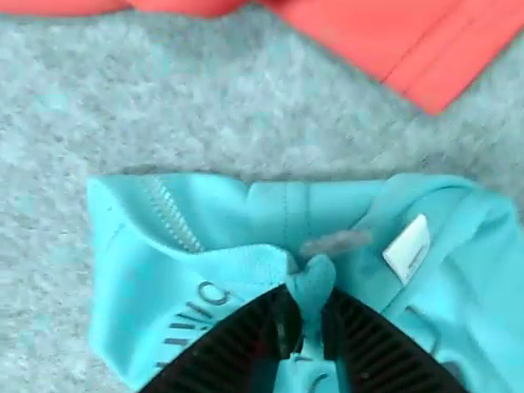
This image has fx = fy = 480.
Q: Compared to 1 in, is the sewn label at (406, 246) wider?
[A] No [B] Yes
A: A
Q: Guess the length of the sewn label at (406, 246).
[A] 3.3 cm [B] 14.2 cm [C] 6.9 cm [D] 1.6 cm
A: D
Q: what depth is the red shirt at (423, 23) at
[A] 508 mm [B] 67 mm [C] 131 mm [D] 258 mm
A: C
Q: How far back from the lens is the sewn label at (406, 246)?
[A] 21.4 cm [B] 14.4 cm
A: B
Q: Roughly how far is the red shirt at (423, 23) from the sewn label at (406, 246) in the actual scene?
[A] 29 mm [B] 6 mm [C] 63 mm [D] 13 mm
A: C
